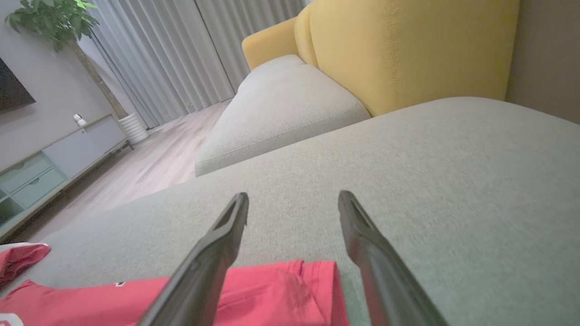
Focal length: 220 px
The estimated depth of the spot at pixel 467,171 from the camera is 236 mm.
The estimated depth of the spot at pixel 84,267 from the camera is 315 mm.
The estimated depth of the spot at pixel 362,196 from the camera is 251 mm.
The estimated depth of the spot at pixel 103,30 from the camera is 3037 mm.
